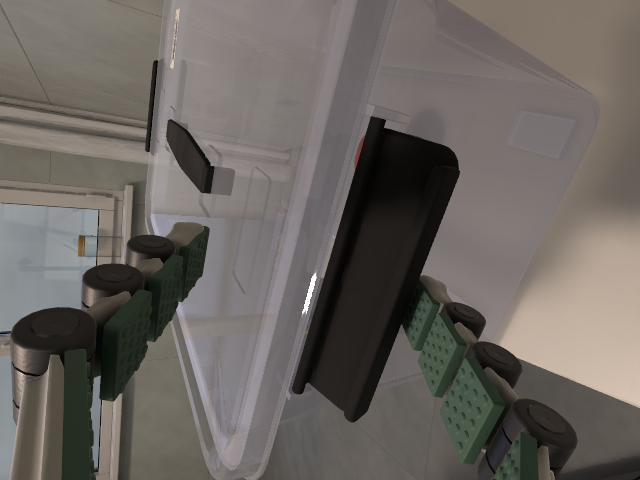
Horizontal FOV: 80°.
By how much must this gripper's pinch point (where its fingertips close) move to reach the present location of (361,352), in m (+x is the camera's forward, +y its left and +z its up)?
(0.018, -0.023, -0.031)

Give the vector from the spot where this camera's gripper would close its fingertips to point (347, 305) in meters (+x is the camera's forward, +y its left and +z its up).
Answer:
(0.020, -0.017, -0.010)

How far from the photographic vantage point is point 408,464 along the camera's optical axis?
1.307m

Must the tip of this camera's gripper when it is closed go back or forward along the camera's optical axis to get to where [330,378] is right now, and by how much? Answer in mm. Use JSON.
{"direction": "forward", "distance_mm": 32}

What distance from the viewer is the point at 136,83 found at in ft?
3.743

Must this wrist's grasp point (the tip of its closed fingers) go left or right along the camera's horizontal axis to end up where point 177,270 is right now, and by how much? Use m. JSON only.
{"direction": "left", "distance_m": 0.040}

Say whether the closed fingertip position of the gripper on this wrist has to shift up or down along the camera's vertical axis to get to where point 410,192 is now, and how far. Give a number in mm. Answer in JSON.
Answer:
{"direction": "up", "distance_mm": 37}

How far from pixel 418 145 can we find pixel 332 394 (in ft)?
0.393

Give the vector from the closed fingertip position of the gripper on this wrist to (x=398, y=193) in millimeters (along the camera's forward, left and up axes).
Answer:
(-2, -35, 37)

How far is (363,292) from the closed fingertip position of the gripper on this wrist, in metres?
0.027

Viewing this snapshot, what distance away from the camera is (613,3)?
26.6 cm

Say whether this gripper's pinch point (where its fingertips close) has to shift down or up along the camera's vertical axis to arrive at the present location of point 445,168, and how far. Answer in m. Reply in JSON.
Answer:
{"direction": "up", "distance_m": 0.043}

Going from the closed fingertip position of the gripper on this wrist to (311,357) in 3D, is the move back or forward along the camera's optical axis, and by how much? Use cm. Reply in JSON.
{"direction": "forward", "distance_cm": 3.1}

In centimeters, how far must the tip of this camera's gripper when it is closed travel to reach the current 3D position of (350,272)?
2.5

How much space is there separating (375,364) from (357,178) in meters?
0.075

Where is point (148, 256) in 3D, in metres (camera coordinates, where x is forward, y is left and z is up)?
(0.118, 0.054, -0.005)

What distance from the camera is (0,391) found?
3.088 meters

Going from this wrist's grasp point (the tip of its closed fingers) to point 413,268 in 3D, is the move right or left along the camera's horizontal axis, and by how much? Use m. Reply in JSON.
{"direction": "right", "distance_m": 0.039}

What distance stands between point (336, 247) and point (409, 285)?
0.113ft

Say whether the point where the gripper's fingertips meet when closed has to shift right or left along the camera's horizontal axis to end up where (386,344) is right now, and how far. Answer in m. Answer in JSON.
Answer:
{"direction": "right", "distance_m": 0.031}
